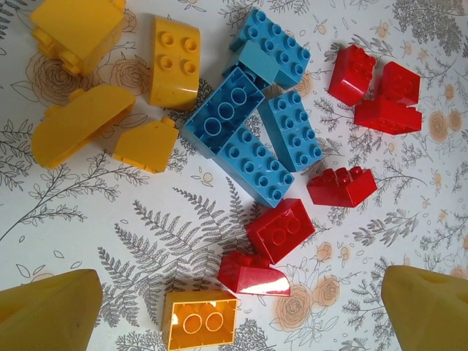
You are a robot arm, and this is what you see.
For a person standing where the camera is and facing the same way, which hand, right or left, is nearer to the orange-yellow brick at (145, 146)? Answer in JSON.
Answer: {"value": "left"}
Does the orange-yellow brick at (145, 146) come before or after the image centre in a left-to-right scan? Answer in JSON.
Answer: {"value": "before"}
Sweeping a ruler's edge bottom-to-top across the picture, which object does it meet first, the orange-yellow lego at (176, 60) or the orange-yellow brick at (145, 146)? Answer in JSON.
Answer: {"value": "the orange-yellow brick"}
